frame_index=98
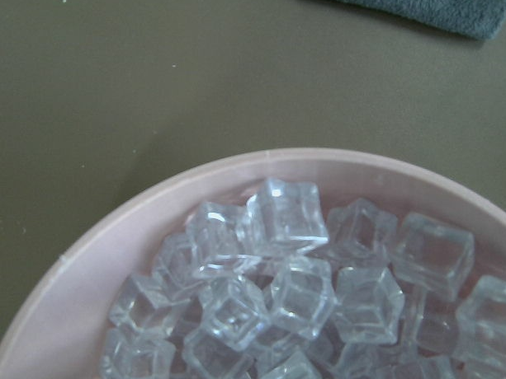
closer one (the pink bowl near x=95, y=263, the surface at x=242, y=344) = pink bowl near x=95, y=263
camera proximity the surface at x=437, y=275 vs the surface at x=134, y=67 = surface at x=437, y=275
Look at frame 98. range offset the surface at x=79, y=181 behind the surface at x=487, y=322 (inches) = 3.1
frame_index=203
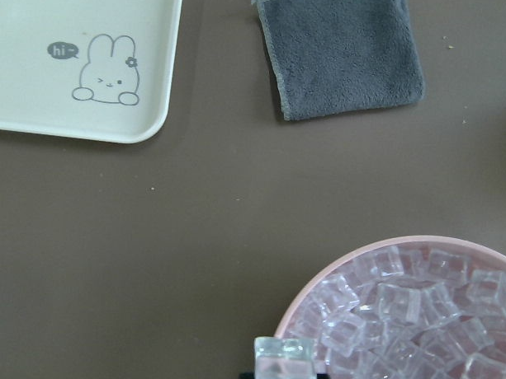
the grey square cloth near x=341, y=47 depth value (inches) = 13.0
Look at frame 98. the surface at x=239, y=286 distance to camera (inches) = 6.1
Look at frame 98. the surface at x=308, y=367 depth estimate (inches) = 6.2
